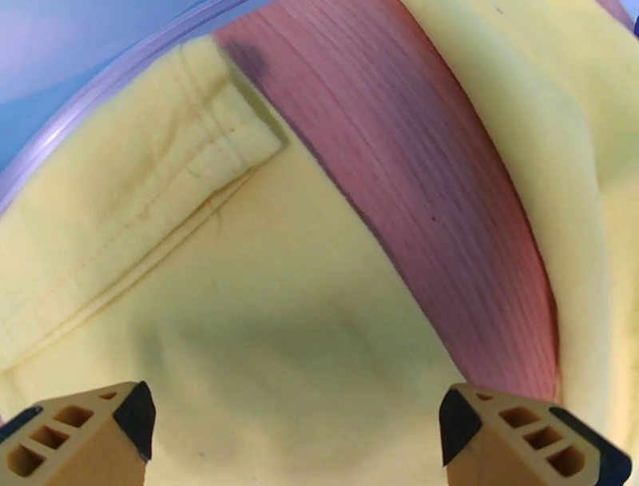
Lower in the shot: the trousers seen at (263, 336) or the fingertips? In the shot, the fingertips appear lower than the trousers seen at (263, 336).
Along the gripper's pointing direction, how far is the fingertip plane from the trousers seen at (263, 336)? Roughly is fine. 3 cm from the fingertips.
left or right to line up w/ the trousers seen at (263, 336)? Looks like left.
